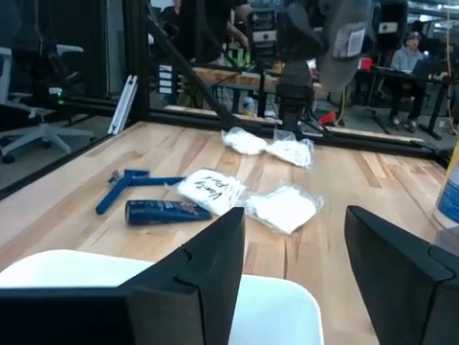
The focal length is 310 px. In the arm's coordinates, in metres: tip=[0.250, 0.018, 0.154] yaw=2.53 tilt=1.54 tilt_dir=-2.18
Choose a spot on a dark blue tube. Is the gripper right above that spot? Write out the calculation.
Dark blue tube: pixel (146, 212)
Where the gripper would land: below the picture
Offset right in the picture ≈ -0.148 m
Offset up in the picture ≈ 0.231 m
Picture right, in the arm's axes = (cos(yaw), sin(yaw)) = (cos(2.53), sin(2.53)) = (-0.819, 0.574)
Picture up, in the arm's axes = (-sin(yaw), cos(yaw)) = (-0.574, -0.819)
Move = offset right × picture right + offset up × picture up = -0.148 × (-0.819, 0.574) + 0.231 × (-0.574, -0.819) = (-0.011, -0.274) m
Target = tip + move = (0.250, 0.018) + (-0.011, -0.274) = (0.239, -0.256) m
Distance to move = √((-0.011)² + (-0.274)²) = 0.274 m
Lined up (within 0.02 m)? 0.274 ≥ 0.02, so no
